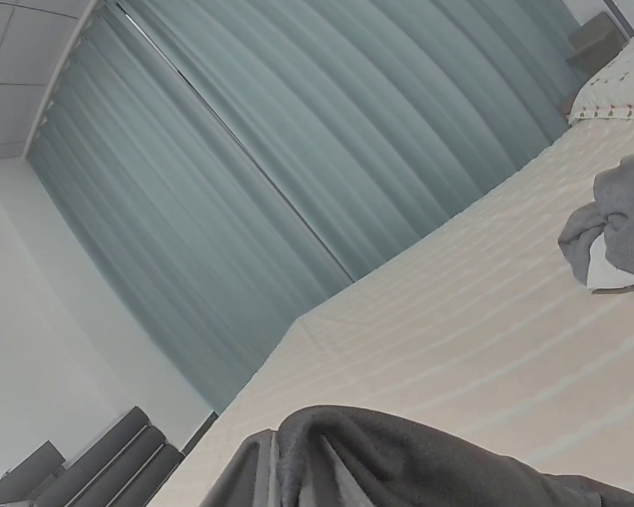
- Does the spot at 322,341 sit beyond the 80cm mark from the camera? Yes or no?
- yes
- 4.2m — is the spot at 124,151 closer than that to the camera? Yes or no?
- yes
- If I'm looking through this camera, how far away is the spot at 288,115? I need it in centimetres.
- Its depth is about 160cm.
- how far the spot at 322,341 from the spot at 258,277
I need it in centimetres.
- Straight line: 96cm.
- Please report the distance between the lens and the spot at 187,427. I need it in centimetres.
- Maybe 223cm.
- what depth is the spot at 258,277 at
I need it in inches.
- Looks like 76in.
